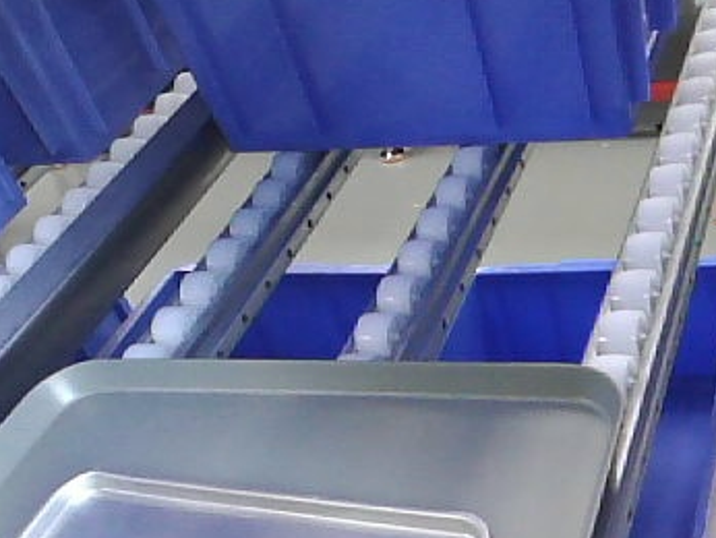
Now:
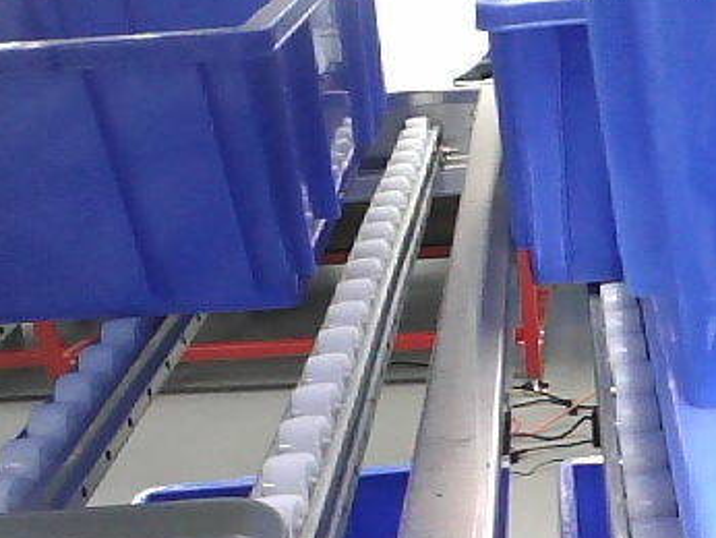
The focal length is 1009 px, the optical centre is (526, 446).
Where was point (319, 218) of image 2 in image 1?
[656, 27]
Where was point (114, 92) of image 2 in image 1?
out of view
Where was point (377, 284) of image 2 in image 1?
[710, 107]
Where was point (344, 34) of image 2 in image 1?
out of view
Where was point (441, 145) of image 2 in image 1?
out of view
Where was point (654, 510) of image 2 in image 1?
out of view
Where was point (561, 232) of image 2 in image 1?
out of view
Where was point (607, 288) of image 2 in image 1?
out of view
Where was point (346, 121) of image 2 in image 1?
out of view
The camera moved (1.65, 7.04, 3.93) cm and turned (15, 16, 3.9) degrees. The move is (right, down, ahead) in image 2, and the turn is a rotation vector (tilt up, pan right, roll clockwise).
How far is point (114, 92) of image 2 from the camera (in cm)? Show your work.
Same point in image 1: out of view, so can't triangulate
Estimated depth ≈ 59.4 cm
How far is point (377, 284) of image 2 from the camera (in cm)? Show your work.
Same point in image 1: (710, 107)
Lens distortion: small
Corrected for the turn = (710, 107) rotated by (-15, -16, -3.9) degrees = (409, 384)
Disparity in y = 384 − 284 = 100 px
Pixels from centre = 384 − 446 = -62 px
Depth = (focal length × move down − pixels from centre × move ahead) / disparity = (1009 × 7.04 − (-62) × 3.93) / 100 = (7103.36 − (-243.66)) / 100 = 7347.02 / 100 = 73.5 cm
